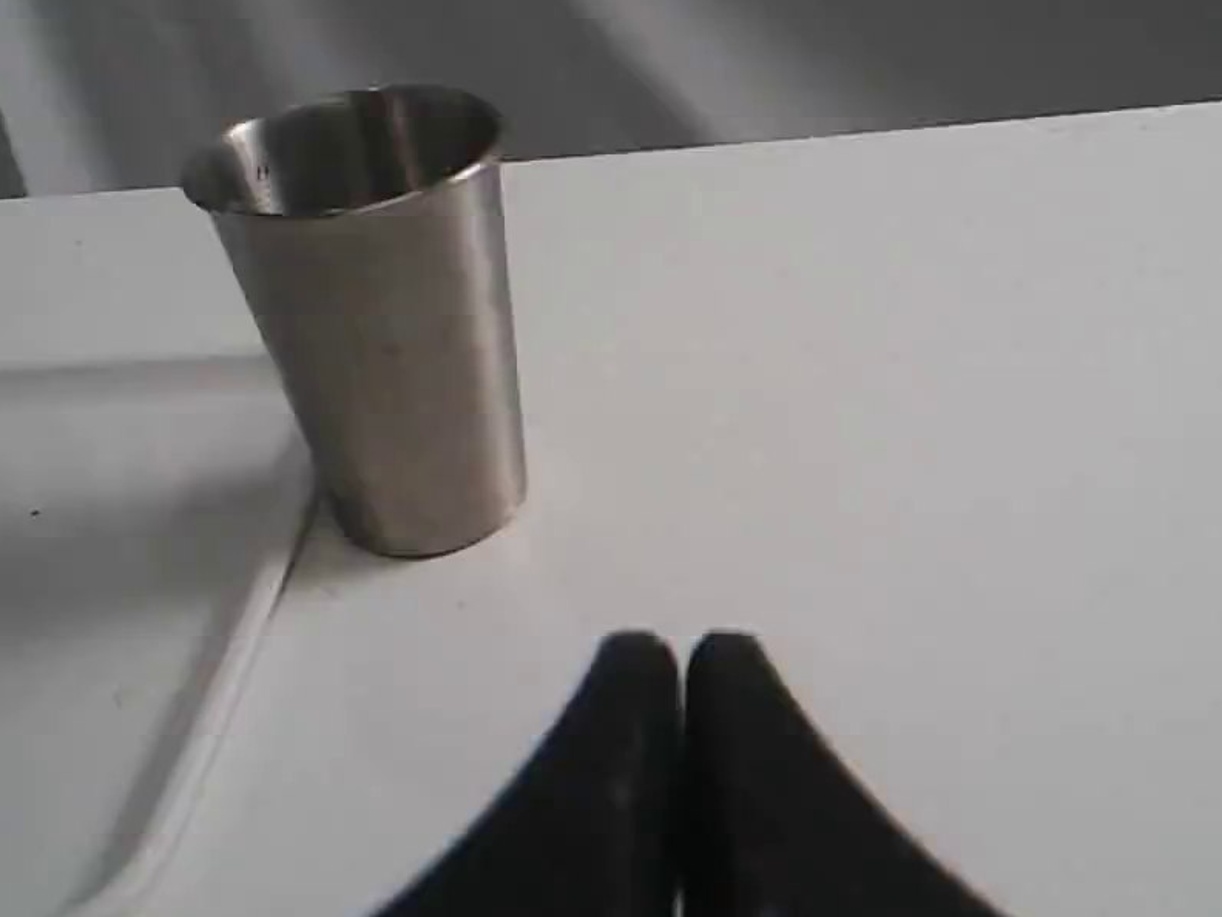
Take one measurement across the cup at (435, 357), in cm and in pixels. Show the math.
Actual size ≈ 13.9 cm
Opposite edges: (317, 101), (510, 517)
Size in pixels = √((510 − 317)² + (517 − 101)²) = 459 px
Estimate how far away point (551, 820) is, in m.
0.087
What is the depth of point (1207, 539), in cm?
40.0
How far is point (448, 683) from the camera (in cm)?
37.5
